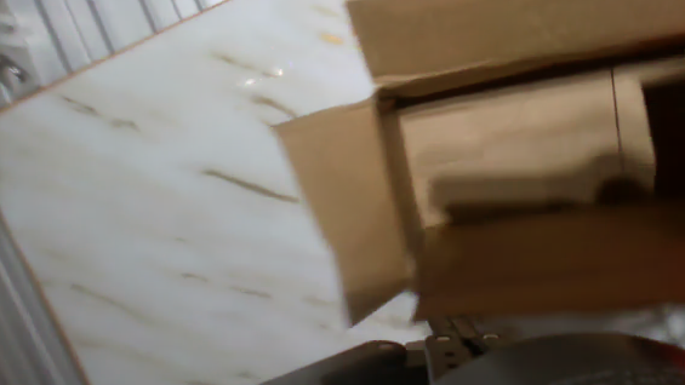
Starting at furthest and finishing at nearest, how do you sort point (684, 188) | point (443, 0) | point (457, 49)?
point (684, 188) → point (457, 49) → point (443, 0)

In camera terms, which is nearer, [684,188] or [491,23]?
[491,23]

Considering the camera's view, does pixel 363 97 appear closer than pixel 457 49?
No

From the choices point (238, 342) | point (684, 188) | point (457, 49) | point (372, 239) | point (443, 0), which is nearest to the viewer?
point (443, 0)

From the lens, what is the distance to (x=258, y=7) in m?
0.44

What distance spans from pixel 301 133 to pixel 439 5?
3.48 inches

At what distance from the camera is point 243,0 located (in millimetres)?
443

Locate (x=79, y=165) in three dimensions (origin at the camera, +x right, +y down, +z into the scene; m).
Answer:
(-0.234, -0.024, 0.497)

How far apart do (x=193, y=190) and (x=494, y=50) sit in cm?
30.3

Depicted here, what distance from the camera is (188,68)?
0.46 metres

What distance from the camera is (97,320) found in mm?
525

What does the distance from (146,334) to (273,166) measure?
207 mm

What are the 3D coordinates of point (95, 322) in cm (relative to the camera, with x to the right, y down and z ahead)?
(-23.4, 12.4, 52.6)

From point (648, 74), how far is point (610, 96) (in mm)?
28

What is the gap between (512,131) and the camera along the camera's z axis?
1.372 feet

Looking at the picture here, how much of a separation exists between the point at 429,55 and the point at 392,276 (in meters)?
0.12

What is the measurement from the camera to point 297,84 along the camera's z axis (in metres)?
0.45

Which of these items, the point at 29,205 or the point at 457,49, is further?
the point at 29,205

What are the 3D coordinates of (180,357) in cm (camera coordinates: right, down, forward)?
(-15.2, 15.5, 51.7)

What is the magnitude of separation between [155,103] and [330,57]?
0.512ft

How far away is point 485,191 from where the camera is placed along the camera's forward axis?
0.43 metres

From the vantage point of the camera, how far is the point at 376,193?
29.7cm

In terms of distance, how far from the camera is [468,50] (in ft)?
0.88
